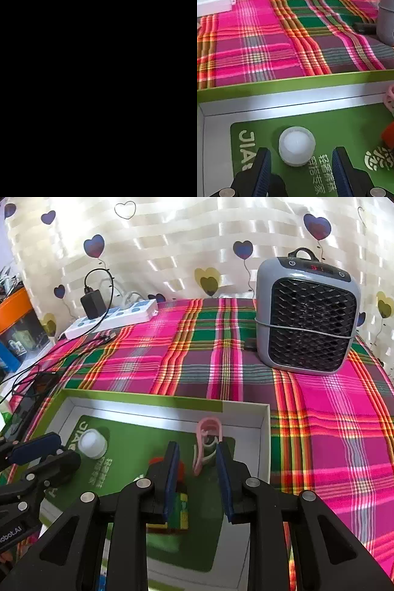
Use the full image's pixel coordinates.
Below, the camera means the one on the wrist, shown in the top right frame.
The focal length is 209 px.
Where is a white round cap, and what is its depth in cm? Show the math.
Location: (297, 145)
Edge pixels: (297, 126), (297, 166)
Apparent size = 166 - 126 = 40 px
Actual size: about 3.1 cm
Depth = focal length * actual size / apparent size = 209 * 3.1 / 40 = 16.2 cm
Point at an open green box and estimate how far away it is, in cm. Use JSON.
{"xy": [300, 81], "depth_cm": 17.5}
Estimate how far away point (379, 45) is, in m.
0.28
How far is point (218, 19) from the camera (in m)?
0.30
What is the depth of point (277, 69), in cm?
23.0
